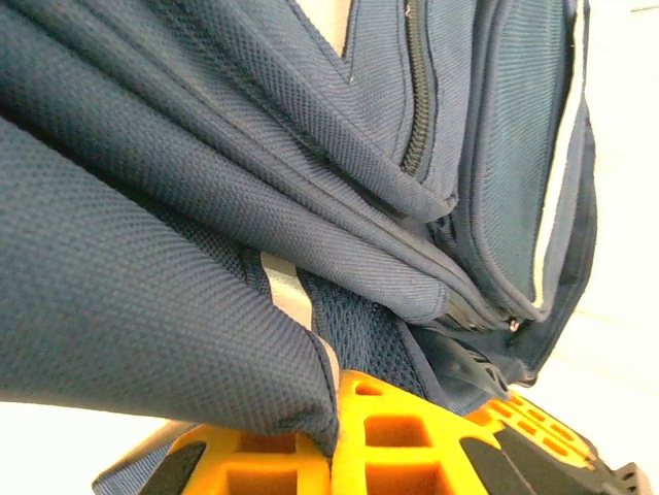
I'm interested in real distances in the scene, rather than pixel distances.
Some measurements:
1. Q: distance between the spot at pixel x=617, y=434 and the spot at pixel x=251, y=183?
The estimated distance from the spot at pixel x=251, y=183 to the spot at pixel x=617, y=434 is 0.687 m.
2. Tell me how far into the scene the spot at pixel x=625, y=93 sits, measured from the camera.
The camera sees the spot at pixel x=625, y=93 at a depth of 0.575 m.
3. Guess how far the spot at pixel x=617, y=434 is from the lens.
The camera depth at the spot at pixel x=617, y=434 is 0.551 m.
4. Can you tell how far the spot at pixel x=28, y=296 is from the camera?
The camera is separated from the spot at pixel x=28, y=296 by 0.042 m.
